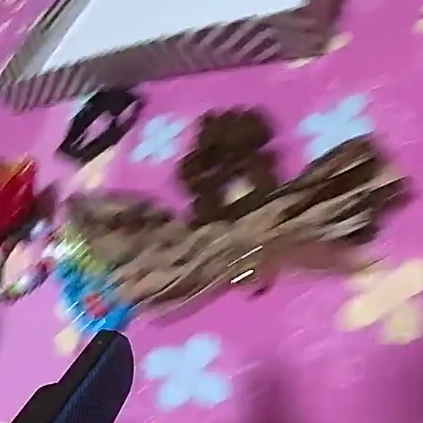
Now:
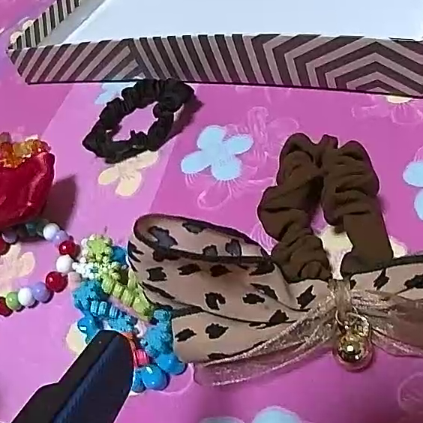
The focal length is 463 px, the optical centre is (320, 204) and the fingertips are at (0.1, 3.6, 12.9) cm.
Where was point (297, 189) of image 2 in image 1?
[199, 156]
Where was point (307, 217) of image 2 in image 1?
[211, 177]
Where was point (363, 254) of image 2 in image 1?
[256, 198]
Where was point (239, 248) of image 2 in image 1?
[149, 208]
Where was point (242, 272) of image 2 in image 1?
[152, 226]
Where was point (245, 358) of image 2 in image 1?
[168, 295]
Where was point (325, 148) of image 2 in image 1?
[230, 117]
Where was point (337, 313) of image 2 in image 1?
[234, 249]
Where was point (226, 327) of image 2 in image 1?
[149, 271]
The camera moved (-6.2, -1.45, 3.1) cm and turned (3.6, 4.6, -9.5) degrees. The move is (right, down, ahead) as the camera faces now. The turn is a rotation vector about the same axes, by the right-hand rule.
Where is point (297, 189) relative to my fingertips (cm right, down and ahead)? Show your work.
Match in image 1: (199, 156)
Lens distortion: small
Corrected for the turn = (199, 156) rotated by (-3.6, -4.6, 9.5) degrees = (167, 162)
Parallax in x = 167 - 297 = -130 px
Pixels from centre = 167 - 320 = -153 px
Depth = (focal length · move right - pixels from centre · move ahead) / parallax = (463 · (-6.2) - (-153) · 3.1) / (-130) = (-2870.6 - (-474.3)) / (-130) = -2396.3 / (-130) = 18.4 cm
Right of the camera = (x - centre x) · depth / focal length = (297 - 320) · 18.4 / 463 = -0.9 cm
Down from the camera = (y - centre y) · depth / focal length = (189 - 204) · 18.4 / 463 = -0.6 cm
From the fingertips = (right, down, depth) - fingertips = (-0.9, -0.6, 18.4) - (0.1, 3.6, 12.9) = (-1.0, -4.2, 5.5) cm
Would closing now pinch that exact spot? no
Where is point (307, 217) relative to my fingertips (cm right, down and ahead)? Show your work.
Match in image 1: (211, 177)
Lens distortion: small
Corrected for the turn = (211, 177) rotated by (-3.6, -4.6, 9.5) degrees = (175, 185)
Parallax in x = 175 - 307 = -132 px
Pixels from centre = 175 - 320 = -145 px
Depth = (focal length · move right - pixels from centre · move ahead) / parallax = (463 · (-6.2) - (-145) · 3.1) / (-132) = (-2870.6 - (-449.5)) / (-132) = -2421.1 / (-132) = 18.3 cm
Right of the camera = (x - centre x) · depth / focal length = (307 - 320) · 18.3 / 463 = -0.5 cm
Down from the camera = (y - centre y) · depth / focal length = (217 - 204) · 18.3 / 463 = 0.5 cm
From the fingertips = (right, down, depth) - fingertips = (-0.5, 0.5, 18.3) - (0.1, 3.6, 12.9) = (-0.6, -3.1, 5.4) cm
Would closing now pinch that exact spot? no
